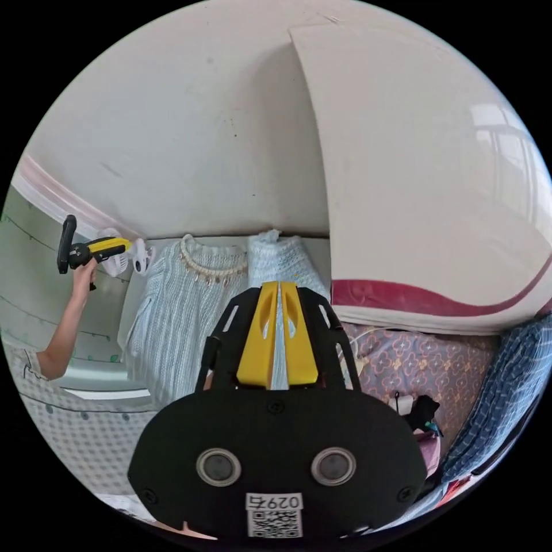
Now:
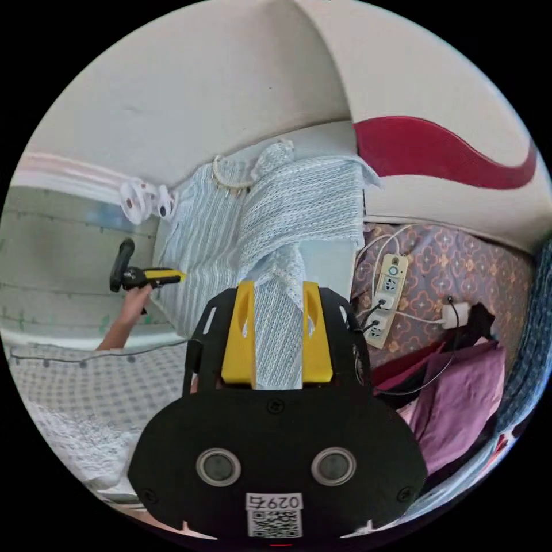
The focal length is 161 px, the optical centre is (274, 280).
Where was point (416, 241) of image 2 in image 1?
[374, 345]
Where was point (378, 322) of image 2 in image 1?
hidden
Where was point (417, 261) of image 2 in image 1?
[372, 363]
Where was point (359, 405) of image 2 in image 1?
on the gripper
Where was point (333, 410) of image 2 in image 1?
on the gripper
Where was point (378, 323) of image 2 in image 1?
hidden
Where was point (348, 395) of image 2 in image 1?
on the gripper
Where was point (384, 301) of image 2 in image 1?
hidden
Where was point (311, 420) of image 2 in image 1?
on the gripper
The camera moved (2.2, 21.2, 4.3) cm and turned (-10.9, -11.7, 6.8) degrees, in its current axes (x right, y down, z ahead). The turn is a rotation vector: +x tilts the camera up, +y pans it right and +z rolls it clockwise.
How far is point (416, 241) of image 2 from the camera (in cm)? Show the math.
Match in image 1: (374, 345)
Lens distortion: too large to triangulate
Depth ≈ 36.7 cm
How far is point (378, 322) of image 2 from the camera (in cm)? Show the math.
Match in image 1: hidden, so can't triangulate
Depth ≈ 42.4 cm
